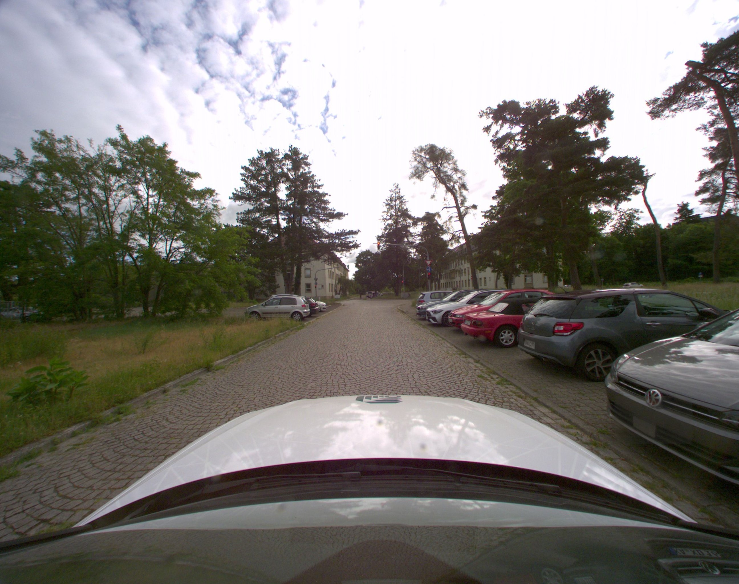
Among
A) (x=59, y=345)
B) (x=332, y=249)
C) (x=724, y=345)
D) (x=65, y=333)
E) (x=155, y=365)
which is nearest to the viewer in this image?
(x=724, y=345)

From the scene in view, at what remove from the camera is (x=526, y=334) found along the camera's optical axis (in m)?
5.46

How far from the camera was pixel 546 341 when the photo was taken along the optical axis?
4.85 m

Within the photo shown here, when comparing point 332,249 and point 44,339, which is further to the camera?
point 332,249

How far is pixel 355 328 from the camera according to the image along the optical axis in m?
11.7

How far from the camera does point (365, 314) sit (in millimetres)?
18992

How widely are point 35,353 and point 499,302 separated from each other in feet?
40.4

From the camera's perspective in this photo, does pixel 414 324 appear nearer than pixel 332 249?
Yes

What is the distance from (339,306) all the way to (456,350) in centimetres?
2729

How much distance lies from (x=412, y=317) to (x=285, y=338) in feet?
26.2

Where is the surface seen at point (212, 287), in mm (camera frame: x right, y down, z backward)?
(-8358, -141, -14268)

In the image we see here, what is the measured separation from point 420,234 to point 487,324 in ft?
163

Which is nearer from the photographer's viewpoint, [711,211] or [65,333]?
[65,333]

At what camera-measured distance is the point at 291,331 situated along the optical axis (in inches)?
470

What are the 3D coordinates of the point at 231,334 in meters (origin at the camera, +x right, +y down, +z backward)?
(-4.94, 1.52, -9.54)

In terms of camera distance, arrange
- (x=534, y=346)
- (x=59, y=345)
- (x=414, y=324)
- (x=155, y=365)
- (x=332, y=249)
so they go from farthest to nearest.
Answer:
1. (x=332, y=249)
2. (x=414, y=324)
3. (x=59, y=345)
4. (x=155, y=365)
5. (x=534, y=346)

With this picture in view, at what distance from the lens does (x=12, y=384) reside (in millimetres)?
4961

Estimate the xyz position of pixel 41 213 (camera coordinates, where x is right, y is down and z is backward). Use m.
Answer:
(-18.03, -4.11, -14.95)

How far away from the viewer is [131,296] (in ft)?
45.6

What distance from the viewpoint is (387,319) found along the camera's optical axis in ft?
49.2

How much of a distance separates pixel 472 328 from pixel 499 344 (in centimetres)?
75

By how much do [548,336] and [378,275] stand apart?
218 feet

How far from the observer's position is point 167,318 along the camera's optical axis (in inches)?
540
